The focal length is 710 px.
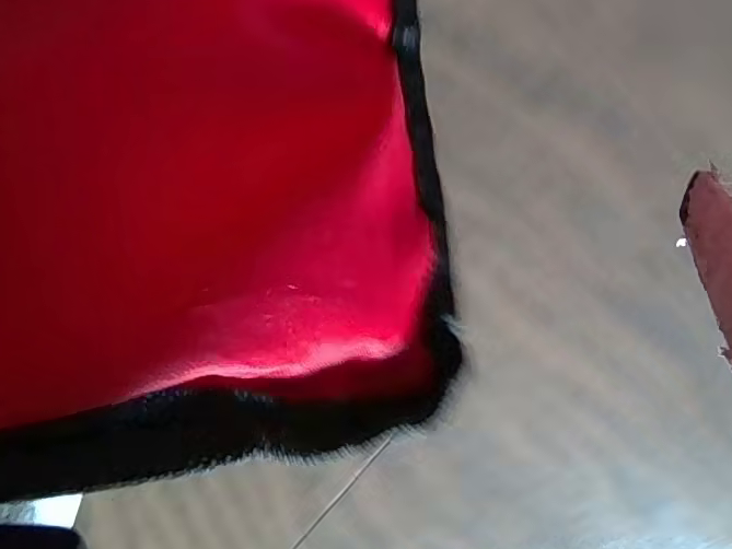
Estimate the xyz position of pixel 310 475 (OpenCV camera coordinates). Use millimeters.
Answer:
(-17, 59, 213)

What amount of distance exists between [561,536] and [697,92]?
14.3 centimetres

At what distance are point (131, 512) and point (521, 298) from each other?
12.8cm

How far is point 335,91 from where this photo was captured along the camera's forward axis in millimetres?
160

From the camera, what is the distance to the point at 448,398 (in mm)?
212

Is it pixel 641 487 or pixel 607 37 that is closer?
pixel 607 37

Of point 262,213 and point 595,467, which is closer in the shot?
point 262,213

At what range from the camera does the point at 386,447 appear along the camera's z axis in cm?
21.4

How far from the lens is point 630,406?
0.731 feet

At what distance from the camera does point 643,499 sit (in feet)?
0.765

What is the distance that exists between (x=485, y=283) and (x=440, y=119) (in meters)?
0.049

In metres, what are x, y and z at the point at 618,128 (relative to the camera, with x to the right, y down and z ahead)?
(0.071, -0.041, 0.197)

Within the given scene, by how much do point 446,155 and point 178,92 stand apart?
0.075m

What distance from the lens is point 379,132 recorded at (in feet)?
0.557

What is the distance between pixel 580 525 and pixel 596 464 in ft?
0.072

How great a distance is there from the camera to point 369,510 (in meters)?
0.219

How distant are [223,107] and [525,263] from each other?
0.098 metres

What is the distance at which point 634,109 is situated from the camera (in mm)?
196

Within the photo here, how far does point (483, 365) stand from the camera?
0.695ft

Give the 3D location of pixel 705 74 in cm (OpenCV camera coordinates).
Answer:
(9.5, -5.6, 19.6)

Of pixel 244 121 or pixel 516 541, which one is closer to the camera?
pixel 244 121
